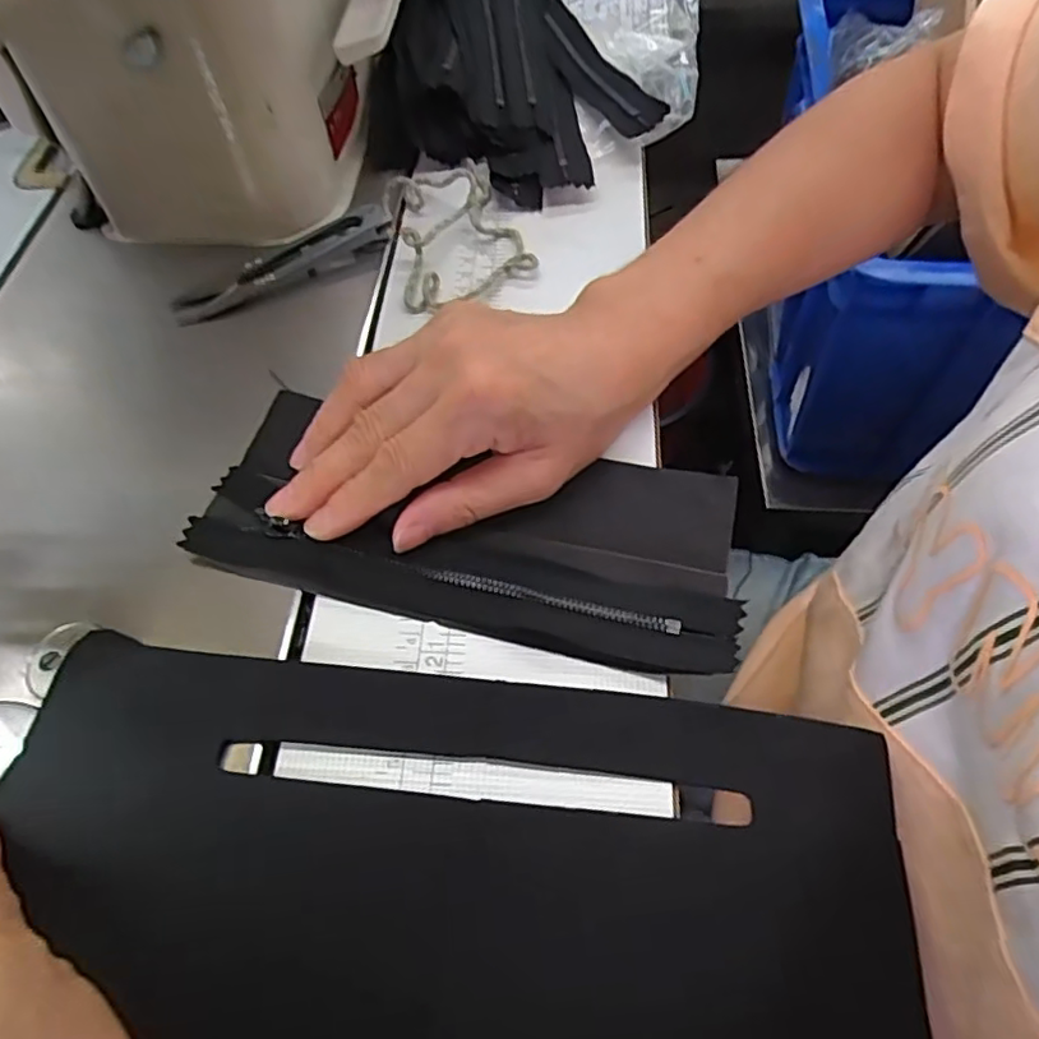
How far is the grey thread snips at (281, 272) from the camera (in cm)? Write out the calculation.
Edge pixels: (178, 322), (389, 219)
Physical size ~ 10.8 cm
Size in the image = sqrt((389 - 178)**2 + (322 - 219)**2) = 235 px
Focal length ~ 730 px
Distance = focal length * physical size / size in the image = 730 * 10.8 / 235 = 33.5 cm
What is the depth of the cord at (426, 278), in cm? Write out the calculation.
Edge pixels: (453, 168), (481, 300)
Physical size ~ 6.4 cm
Size in the image = sqrt((481 - 453)**2 + (300 - 168)**2) = 135 px
Distance = focal length * physical size / size in the image = 730 * 6.4 / 135 = 34.6 cm
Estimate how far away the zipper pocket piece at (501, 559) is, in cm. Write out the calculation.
Edge pixels: (191, 516), (741, 623)
Physical size ~ 19.9 cm
Size in the image = sqrt((741 - 191)**2 + (623 - 516)**2) = 560 px
Distance = focal length * physical size / size in the image = 730 * 19.9 / 560 = 25.9 cm
